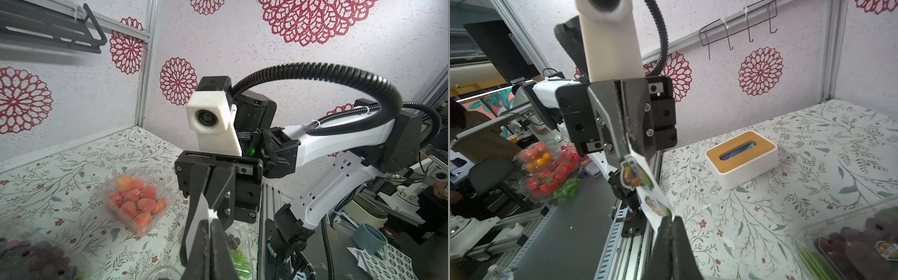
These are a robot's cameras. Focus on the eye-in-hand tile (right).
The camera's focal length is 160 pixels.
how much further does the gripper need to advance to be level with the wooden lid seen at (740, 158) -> 31.0 centimeters ahead.
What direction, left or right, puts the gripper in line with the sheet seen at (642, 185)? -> That's left.
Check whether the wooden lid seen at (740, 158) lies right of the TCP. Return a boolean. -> True
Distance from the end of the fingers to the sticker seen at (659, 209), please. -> Estimated at 1.4 centimeters.
